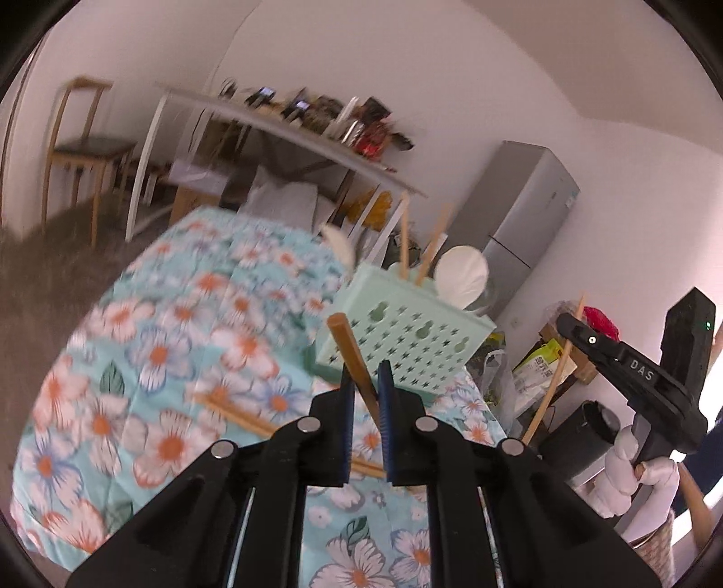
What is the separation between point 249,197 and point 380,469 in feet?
4.17

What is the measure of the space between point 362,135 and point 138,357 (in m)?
1.40

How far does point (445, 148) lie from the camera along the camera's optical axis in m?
1.96

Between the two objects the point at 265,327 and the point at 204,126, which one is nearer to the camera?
the point at 265,327

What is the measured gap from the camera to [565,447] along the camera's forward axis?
1072mm

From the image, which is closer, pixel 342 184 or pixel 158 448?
pixel 158 448

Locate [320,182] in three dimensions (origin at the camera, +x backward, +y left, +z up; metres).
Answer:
(-1.893, 0.301, 0.896)

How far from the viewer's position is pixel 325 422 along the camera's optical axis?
0.08 m

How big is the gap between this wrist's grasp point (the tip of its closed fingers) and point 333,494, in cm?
13.0

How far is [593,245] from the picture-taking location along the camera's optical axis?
5.073 feet

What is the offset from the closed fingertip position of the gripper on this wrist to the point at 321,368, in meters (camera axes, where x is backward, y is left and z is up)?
(-0.156, 0.042, -0.033)

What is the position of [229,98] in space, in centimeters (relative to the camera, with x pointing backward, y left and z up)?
(-109.1, 73.3, 114.3)

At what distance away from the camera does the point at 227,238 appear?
400 millimetres

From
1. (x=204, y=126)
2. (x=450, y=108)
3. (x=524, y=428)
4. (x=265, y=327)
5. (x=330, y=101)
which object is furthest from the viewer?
(x=450, y=108)

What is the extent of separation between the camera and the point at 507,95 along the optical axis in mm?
1696

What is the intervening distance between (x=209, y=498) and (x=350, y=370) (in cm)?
7.2

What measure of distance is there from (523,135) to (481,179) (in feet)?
2.30

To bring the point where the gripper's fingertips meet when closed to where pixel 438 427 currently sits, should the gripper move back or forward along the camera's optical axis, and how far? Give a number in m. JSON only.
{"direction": "back", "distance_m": 0.055}

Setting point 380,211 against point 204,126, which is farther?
point 380,211

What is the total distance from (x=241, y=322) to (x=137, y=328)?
113 mm

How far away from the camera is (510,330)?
2.12 meters

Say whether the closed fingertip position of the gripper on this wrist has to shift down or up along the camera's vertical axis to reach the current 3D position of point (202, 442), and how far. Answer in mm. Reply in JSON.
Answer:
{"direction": "down", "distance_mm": 67}

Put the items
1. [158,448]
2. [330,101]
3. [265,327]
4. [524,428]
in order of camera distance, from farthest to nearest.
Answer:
[330,101] > [524,428] > [265,327] > [158,448]

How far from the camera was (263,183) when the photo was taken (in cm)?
128.6

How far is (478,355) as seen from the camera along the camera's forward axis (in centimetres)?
184.0

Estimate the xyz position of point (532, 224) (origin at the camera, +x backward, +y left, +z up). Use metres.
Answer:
(-1.776, -1.313, 0.618)

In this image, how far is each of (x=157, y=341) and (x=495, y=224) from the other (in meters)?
2.08
